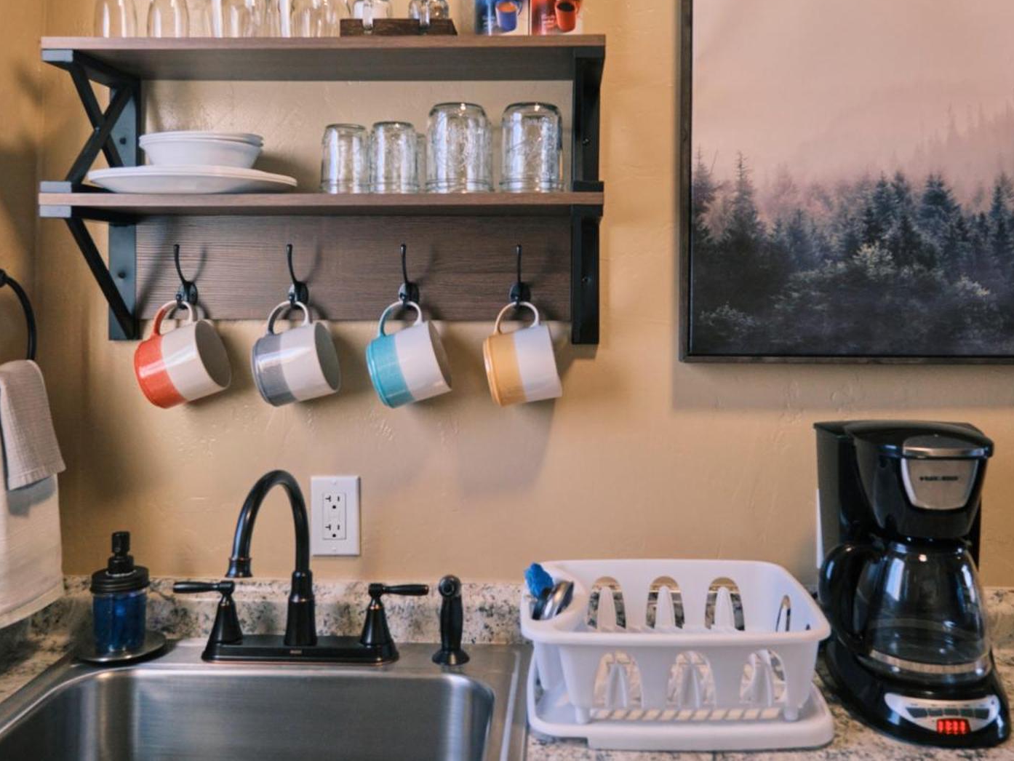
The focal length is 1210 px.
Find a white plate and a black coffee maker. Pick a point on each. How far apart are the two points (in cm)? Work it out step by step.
White plate: pixel (188, 180), depth ≈ 144.8 cm
Black coffee maker: pixel (908, 580), depth ≈ 138.4 cm
Offset in the image plane ≈ 95.8 cm
Depth offset = 144.8 − 138.4 = 6.4 cm
Total distance = √(offset in the image plane² + depth offset²) = √(95.8² + 6.4²) = 96.0 cm
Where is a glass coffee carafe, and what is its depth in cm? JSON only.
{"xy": [913, 611], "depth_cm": 138.4}
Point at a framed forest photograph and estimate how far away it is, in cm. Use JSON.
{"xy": [897, 94], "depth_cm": 160.7}
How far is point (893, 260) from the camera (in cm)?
160.6
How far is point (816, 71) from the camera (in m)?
1.611
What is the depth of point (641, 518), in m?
1.641
